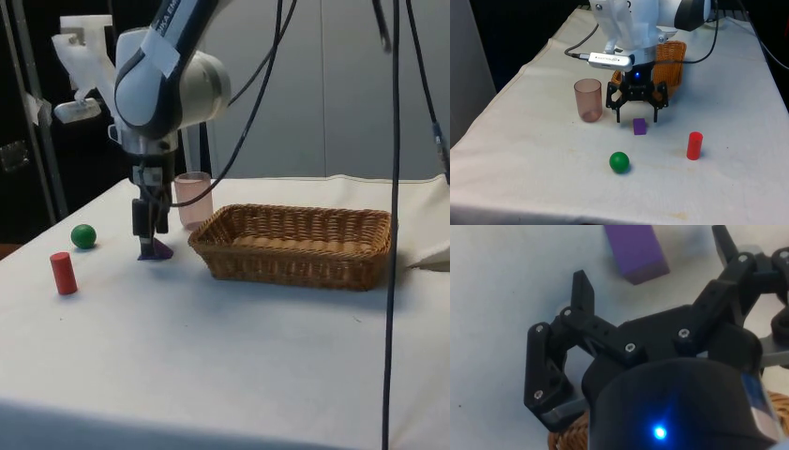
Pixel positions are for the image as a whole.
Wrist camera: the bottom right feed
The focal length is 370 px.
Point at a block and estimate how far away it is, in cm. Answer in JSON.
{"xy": [636, 242], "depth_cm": 23.5}
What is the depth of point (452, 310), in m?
0.300
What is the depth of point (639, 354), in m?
0.137
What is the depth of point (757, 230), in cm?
24.7
